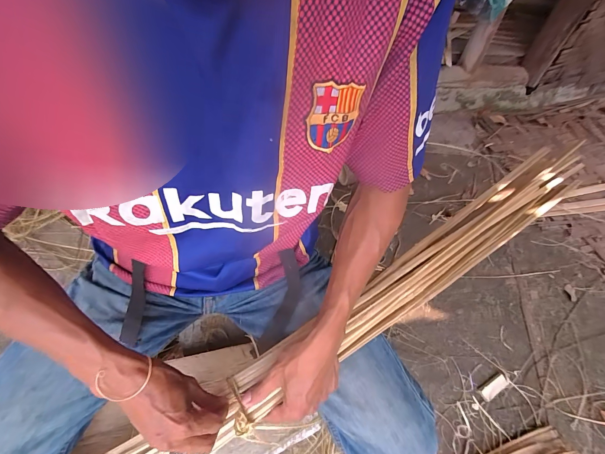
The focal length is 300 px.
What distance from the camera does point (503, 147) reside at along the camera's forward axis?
1113 millimetres

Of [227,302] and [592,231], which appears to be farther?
[592,231]

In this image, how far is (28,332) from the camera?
0.289 m

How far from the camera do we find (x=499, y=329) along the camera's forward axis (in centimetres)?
76.3

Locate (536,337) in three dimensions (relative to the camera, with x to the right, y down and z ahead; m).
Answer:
(0.587, 0.277, 0.752)

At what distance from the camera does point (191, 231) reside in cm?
31.4

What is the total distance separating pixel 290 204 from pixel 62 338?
264 mm

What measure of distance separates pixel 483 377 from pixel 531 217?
1.373 feet

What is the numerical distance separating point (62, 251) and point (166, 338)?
18.16 inches

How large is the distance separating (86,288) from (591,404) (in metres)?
1.040

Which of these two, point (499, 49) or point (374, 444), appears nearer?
point (374, 444)

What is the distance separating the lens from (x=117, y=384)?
1.044ft

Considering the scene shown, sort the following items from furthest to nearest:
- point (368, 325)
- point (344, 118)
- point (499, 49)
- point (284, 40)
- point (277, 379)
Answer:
point (499, 49), point (368, 325), point (277, 379), point (344, 118), point (284, 40)

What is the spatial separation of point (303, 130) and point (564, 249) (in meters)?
1.028

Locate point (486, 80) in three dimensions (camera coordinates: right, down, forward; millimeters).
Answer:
(722, -576, 1179)

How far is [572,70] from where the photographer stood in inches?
45.91

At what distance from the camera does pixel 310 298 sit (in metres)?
0.482

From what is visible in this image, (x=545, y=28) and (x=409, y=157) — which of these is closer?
(x=409, y=157)

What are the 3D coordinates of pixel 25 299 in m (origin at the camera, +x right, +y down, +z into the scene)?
(-0.266, 0.070, 0.288)

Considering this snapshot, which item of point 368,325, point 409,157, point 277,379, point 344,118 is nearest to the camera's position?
point 344,118

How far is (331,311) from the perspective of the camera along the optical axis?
361 mm

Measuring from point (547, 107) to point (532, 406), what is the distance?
117.3 cm

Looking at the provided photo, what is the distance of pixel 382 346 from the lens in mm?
455
